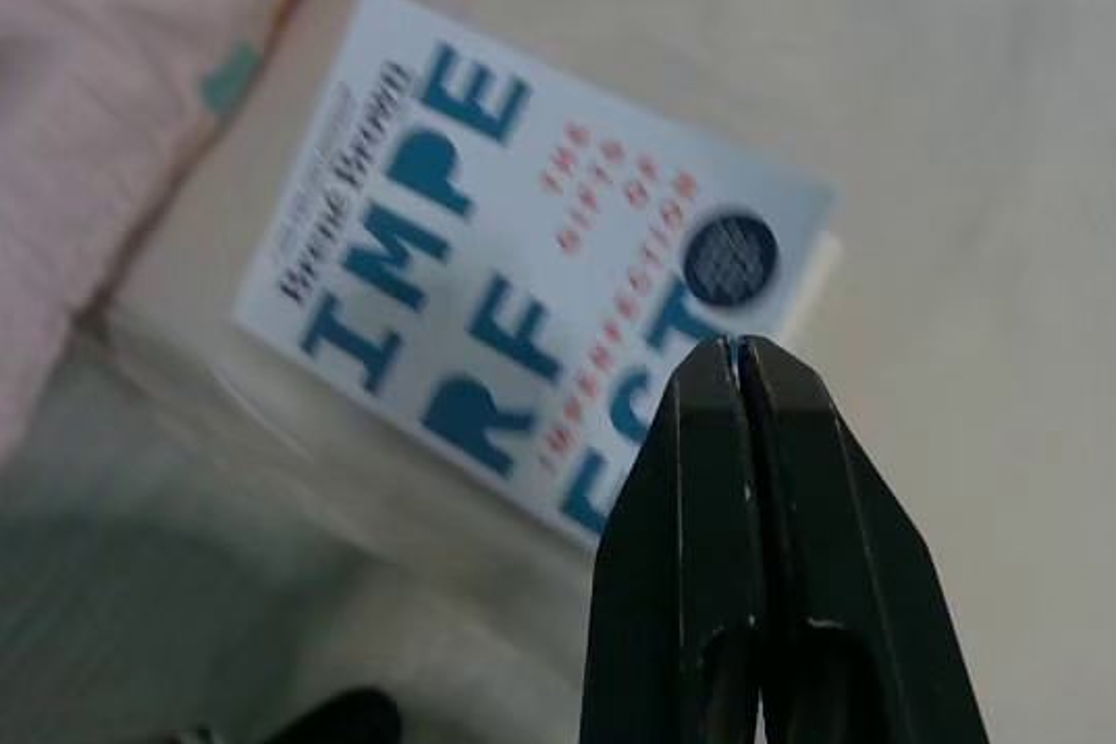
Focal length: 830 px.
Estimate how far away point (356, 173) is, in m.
0.32
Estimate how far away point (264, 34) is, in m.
0.38
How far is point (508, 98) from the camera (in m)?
0.31
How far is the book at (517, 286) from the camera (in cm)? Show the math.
Physical span ≈ 14.5 cm
Edge pixels: (440, 454), (607, 94)
Apparent span = sqrt((607 - 440)^2 + (454 - 94)^2) = 397 px
Depth = focal length * physical span / apparent span = 830 * 14.5 / 397 = 30.3 cm
